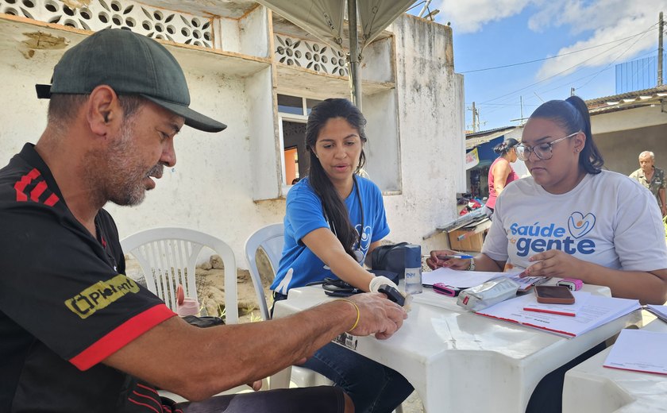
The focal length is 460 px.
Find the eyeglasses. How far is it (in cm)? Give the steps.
Position in the image: (539, 149)
Endpoints: (516, 156), (580, 131)
Apparent span = sqrt((580 - 516)**2 + (156 - 131)**2) = 69 px
True span ~ 17.7 cm
Depth = focal length * true span / apparent span = 460 * 17.7 / 69 = 118.0 cm
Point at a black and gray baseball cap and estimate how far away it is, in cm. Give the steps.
Position in the image: (126, 73)
Endpoints: (63, 55), (226, 125)
Apparent span = sqrt((226 - 63)**2 + (125 - 55)**2) = 177 px
True span ~ 27.2 cm
Depth = focal length * true span / apparent span = 460 * 27.2 / 177 = 70.7 cm
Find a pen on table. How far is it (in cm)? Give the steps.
Position in the image: (451, 256)
Endpoints: (422, 256), (473, 256)
Apparent span = 473 - 422 = 51 px
True span ~ 13.5 cm
Depth = focal length * true span / apparent span = 460 * 13.5 / 51 = 121.8 cm
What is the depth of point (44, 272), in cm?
58.3
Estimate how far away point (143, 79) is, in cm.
70.1
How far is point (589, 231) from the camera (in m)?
1.110
